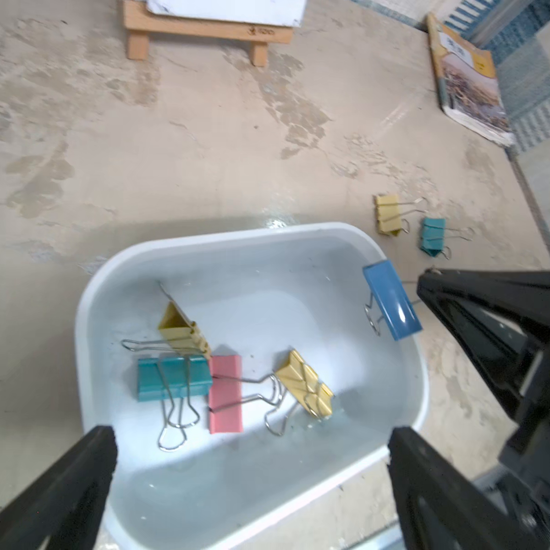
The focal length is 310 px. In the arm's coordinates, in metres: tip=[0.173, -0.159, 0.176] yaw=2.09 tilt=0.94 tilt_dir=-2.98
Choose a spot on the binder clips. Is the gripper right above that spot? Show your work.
Binder clips: pixel (225, 393)
Where the gripper would land: (167, 419)
Error right in the image ≈ 0.038 m
Error up in the image ≈ 0.016 m
Image right, in the arm's axes = (cos(yaw), sin(yaw)) = (cos(2.09), sin(2.09)) = (-0.496, 0.868)
Image up, in the arm's axes = (-sin(yaw), cos(yaw)) = (-0.868, -0.496)
Move = error right × image right + error up × image up = 0.038 × (-0.496, 0.868) + 0.016 × (-0.868, -0.496) = (-0.033, 0.025) m
Target = tip + move = (0.173, -0.159) + (-0.033, 0.025) = (0.140, -0.134) m
Length of the move = √((-0.033)² + 0.025²) = 0.041 m
Lined up (within 0.02 m)? 0.041 ≥ 0.02, so no
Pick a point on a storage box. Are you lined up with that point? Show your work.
Storage box: pixel (239, 238)
Where the gripper would land: (167, 419)
Error right in the image ≈ 0.025 m
Error up in the image ≈ 0.109 m
Image right, in the arm's axes = (cos(yaw), sin(yaw)) = (cos(2.09), sin(2.09)) = (-0.496, 0.868)
Image up, in the arm's axes = (-sin(yaw), cos(yaw)) = (-0.868, -0.496)
Move = error right × image right + error up × image up = 0.025 × (-0.496, 0.868) + 0.109 × (-0.868, -0.496) = (-0.107, -0.032) m
Target = tip + move = (0.173, -0.159) + (-0.107, -0.032) = (0.066, -0.191) m
Length of the move = √((-0.107)² + (-0.032)²) = 0.112 m
Lined up (within 0.02 m)? 0.112 ≥ 0.02, so no
